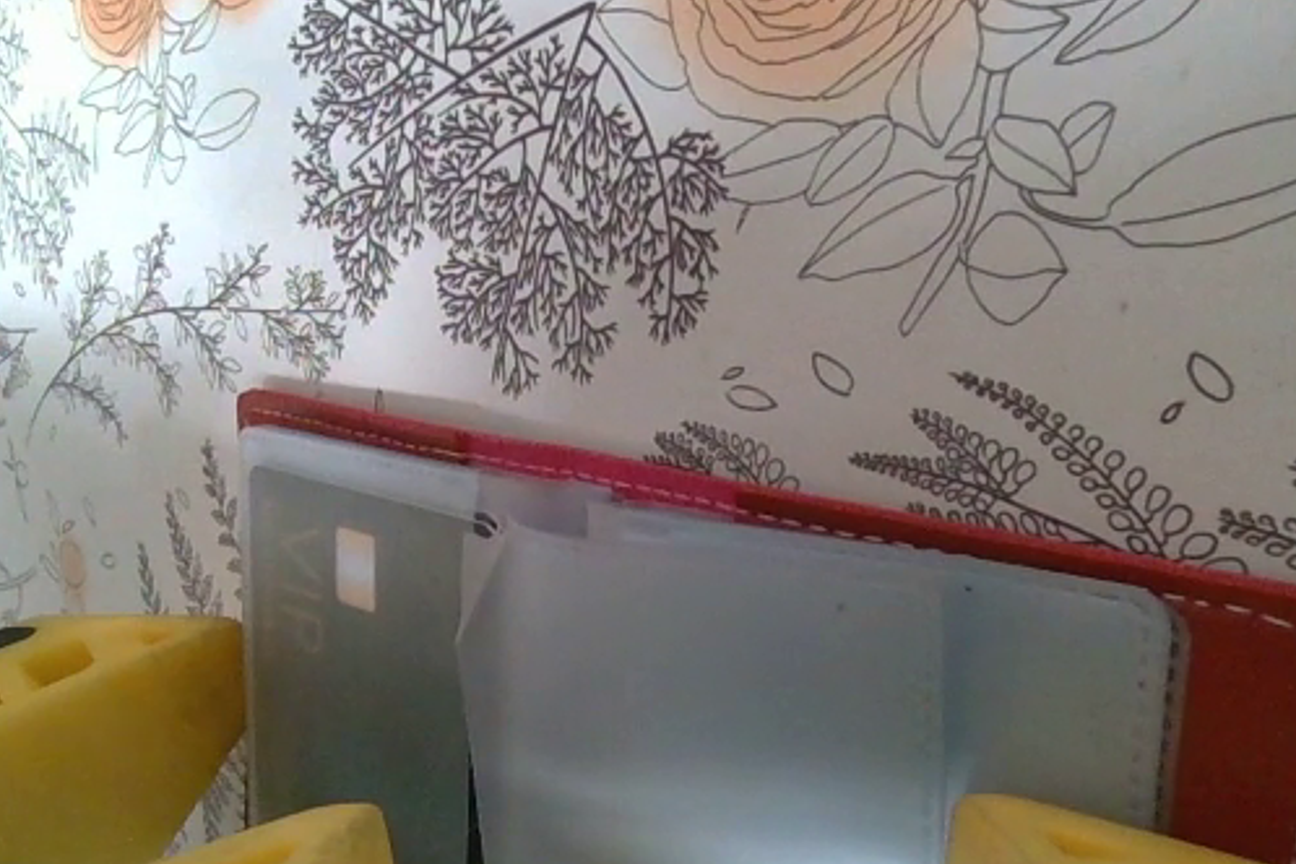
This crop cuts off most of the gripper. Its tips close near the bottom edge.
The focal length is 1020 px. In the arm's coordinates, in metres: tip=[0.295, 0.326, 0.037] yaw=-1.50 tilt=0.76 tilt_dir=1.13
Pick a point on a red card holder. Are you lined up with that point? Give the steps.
Red card holder: pixel (1286, 662)
Where the gripper would land, going straight down: (755, 798)
Gap right in the picture ≈ 0.045 m
Gap up in the picture ≈ 0.021 m
Picture right, in the arm's axes = (cos(yaw), sin(yaw)) = (cos(-1.50), sin(-1.50)) = (0.071, -0.997)
Picture up, in the arm's axes = (-sin(yaw), cos(yaw)) = (0.997, 0.071)
Move = gap right × picture right + gap up × picture up = 0.045 × (0.071, -0.997) + 0.021 × (0.997, 0.071) = (0.024, -0.043) m
Target = tip + move = (0.295, 0.326) + (0.024, -0.043) = (0.319, 0.283) m
Length of the move = √(0.024² + (-0.043)²) = 0.049 m
Lined up (within 0.02 m)? 0.049 ≥ 0.02, so no
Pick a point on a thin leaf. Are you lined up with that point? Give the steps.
Thin leaf: pixel (1240, 180)
Where the gripper would land, going straight down: (755, 798)
Gap right in the picture ≈ 0.040 m
Gap up in the picture ≈ 0.058 m
Picture right, in the arm's axes = (cos(yaw), sin(yaw)) = (cos(-1.50), sin(-1.50)) = (0.071, -0.997)
Picture up, in the arm's axes = (-sin(yaw), cos(yaw)) = (0.997, 0.071)
Move = gap right × picture right + gap up × picture up = 0.040 × (0.071, -0.997) + 0.058 × (0.997, 0.071) = (0.061, -0.036) m
Target = tip + move = (0.295, 0.326) + (0.061, -0.036) = (0.356, 0.290) m
Length of the move = √(0.061² + (-0.036)²) = 0.071 m
Lined up (within 0.02 m)? 0.071 ≥ 0.02, so no
